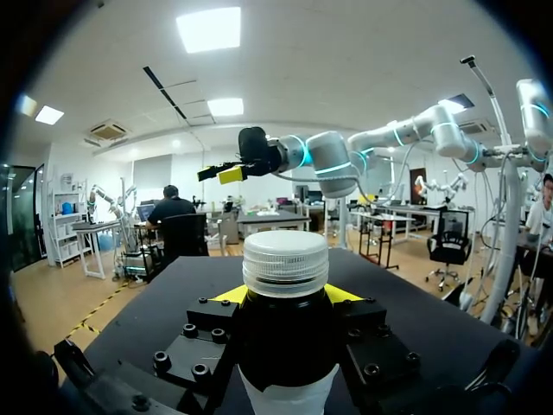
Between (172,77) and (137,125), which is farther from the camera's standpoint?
(137,125)

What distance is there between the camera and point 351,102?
83.57 inches

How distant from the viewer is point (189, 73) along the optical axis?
133.4 cm

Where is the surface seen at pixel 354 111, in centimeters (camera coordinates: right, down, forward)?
(112.0, -159.2, 238.0)

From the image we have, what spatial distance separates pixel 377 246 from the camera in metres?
3.446

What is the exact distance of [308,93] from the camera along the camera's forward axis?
6.547ft

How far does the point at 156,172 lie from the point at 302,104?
3.578 metres

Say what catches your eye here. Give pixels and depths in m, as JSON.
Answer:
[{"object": "bottle", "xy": [284, 347], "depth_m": 0.070}, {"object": "cap", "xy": [284, 263], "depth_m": 0.071}]

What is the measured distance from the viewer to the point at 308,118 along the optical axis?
2.727 meters

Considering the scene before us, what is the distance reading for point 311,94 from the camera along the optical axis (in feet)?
6.590

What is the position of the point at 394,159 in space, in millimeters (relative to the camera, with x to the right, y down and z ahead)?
(3037, -1486, 4167)

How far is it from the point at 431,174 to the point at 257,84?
4.984 metres

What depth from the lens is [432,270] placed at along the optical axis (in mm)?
2053

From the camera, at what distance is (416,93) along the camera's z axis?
1.532m

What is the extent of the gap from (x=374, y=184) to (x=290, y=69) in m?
3.646

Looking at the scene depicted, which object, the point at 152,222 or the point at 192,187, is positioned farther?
the point at 192,187

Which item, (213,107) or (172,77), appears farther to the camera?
(213,107)

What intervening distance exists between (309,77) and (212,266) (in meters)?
2.100
